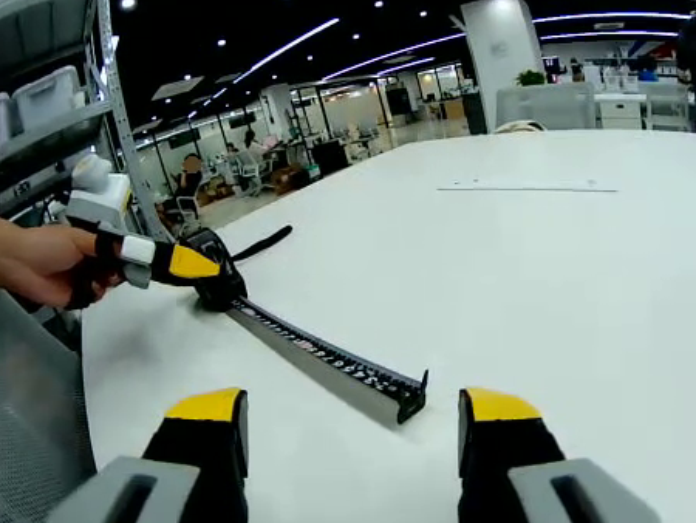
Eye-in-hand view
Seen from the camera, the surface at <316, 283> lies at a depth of 33.8 cm.
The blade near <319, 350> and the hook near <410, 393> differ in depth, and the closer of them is the hook.
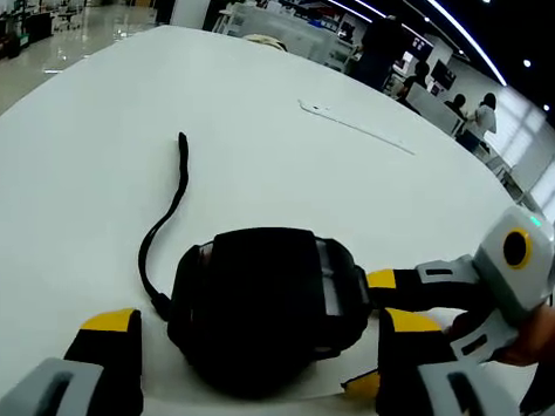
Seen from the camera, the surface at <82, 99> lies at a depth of 22.4 cm.
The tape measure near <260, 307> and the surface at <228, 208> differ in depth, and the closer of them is the tape measure near <260, 307>.
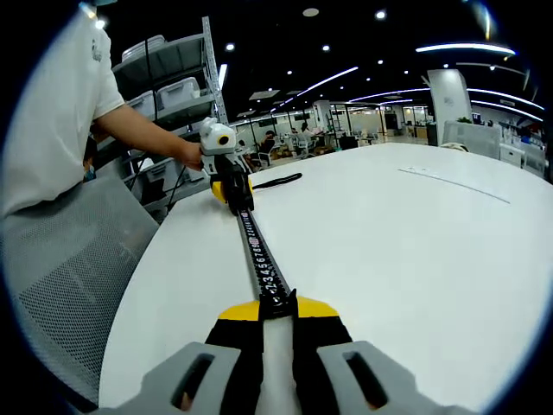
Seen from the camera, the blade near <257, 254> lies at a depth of 17.4 cm.
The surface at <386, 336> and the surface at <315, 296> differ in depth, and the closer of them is the surface at <386, 336>.
